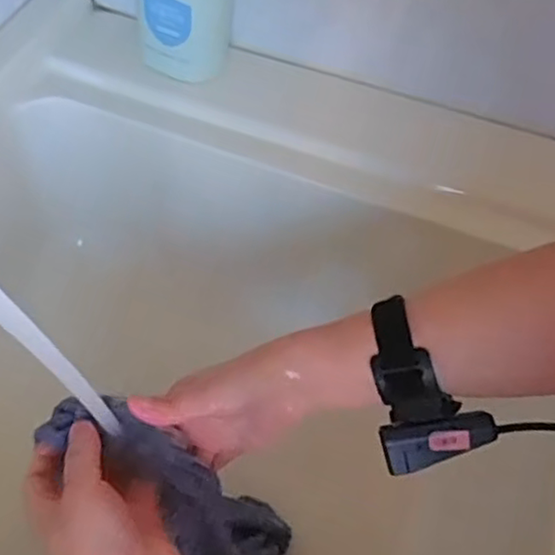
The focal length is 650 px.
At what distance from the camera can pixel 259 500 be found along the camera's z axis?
2.015 feet

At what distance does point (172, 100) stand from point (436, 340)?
1.134ft

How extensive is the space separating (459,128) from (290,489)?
1.196 feet

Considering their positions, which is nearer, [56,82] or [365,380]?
[365,380]

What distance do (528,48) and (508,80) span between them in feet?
0.123

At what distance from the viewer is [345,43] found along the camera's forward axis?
2.026ft

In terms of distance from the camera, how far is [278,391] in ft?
1.435

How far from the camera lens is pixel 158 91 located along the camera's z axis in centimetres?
61.5

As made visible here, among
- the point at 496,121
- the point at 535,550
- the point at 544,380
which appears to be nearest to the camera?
the point at 544,380

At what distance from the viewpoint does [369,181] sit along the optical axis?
587mm

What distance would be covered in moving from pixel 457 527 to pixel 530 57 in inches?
15.83

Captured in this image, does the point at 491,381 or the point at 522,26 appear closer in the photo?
the point at 491,381

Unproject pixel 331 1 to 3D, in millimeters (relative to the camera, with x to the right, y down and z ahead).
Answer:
(49, -252, 584)

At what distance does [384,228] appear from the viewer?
59.7 centimetres

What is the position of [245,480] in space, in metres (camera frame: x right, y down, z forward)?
(-0.031, 0.179, 0.613)

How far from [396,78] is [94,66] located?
0.979 ft

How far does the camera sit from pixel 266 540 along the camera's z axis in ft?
1.855

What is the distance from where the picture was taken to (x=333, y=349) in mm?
434

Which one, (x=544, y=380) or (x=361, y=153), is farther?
(x=361, y=153)

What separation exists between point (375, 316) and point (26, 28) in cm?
45.5

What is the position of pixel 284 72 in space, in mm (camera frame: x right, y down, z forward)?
(7, -206, 645)

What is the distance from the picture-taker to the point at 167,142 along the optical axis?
59.5 centimetres

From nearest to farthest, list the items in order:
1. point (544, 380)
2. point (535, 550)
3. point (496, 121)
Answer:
1. point (544, 380)
2. point (535, 550)
3. point (496, 121)
